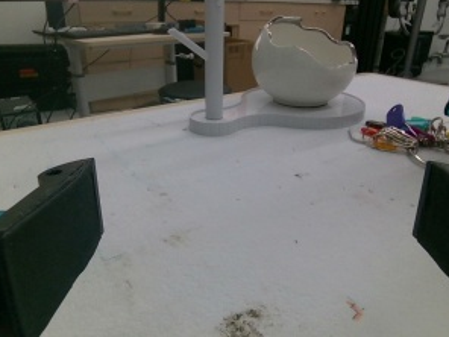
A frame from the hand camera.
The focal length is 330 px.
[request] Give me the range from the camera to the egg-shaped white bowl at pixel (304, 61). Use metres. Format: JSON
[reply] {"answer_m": 0.378}
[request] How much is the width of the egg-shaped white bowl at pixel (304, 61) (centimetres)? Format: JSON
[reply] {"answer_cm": 12.5}
